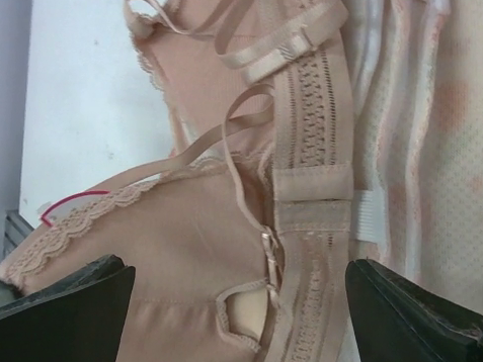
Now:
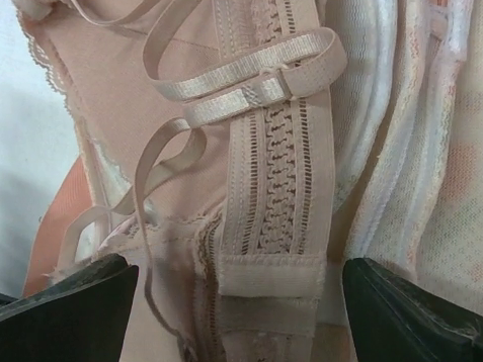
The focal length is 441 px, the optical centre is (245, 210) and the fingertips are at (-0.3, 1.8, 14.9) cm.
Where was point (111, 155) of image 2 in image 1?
[195, 130]
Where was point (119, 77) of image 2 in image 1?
[200, 70]
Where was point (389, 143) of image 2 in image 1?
[390, 80]
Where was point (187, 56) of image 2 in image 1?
[246, 42]
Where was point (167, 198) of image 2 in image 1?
[238, 143]
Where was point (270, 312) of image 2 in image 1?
[315, 215]
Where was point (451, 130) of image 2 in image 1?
[437, 67]
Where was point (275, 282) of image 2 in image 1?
[316, 188]
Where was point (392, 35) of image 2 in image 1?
out of view
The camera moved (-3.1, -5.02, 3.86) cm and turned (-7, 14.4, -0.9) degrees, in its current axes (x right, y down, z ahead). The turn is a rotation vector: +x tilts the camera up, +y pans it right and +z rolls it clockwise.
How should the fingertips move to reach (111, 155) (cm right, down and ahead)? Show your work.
In image 1: (195, 130)
Lens distortion: small
Without the rotation = (195, 130) rotated by (7, -14.4, 0.9) degrees = (75, 64)
Disparity in y = 64 - 155 = -91 px
Pixels from centre = 64 - 210 = -146 px
Depth = (focal length × move down - pixels from centre × move ahead) / disparity = (441 × (-5.02) - (-146) × 3.86) / (-91) = (-2213.82 - (-563.56)) / (-91) = -1650.26 / (-91) = 18.1 cm
Right of the camera = (x - centre x) × depth / focal length = (111 - 245) × 18.1 / 441 = -5.5 cm
Down from the camera = (y - centre y) × depth / focal length = (155 - 210) × 18.1 / 441 = -2.3 cm
From the fingertips = (right, down, depth) - fingertips = (-5.5, -2.3, 18.1) - (-0.3, 1.8, 14.9) = (-5.2, -4.1, 3.2) cm
Between the fingers? no
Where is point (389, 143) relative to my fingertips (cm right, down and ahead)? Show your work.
In image 1: (390, 80)
Lens distortion: small
Without the rotation = (390, 80) rotated by (7, -14.4, 0.9) degrees = (280, 28)
Disparity in y = 28 - 143 = -115 px
Pixels from centre = 28 - 210 = -182 px
Depth = (focal length × move down - pixels from centre × move ahead) / disparity = (441 × (-5.02) - (-182) × 3.86) / (-115) = (-2213.82 - (-702.52)) / (-115) = -1511.3 / (-115) = 13.1 cm
Right of the camera = (x - centre x) × depth / focal length = (389 - 245) × 13.1 / 441 = 4.3 cm
Down from the camera = (y - centre y) × depth / focal length = (143 - 210) × 13.1 / 441 = -2.0 cm
From the fingertips = (right, down, depth) - fingertips = (4.3, -2.0, 13.1) - (-0.3, 1.8, 14.9) = (4.6, -3.8, -1.8) cm
Between the fingers? no
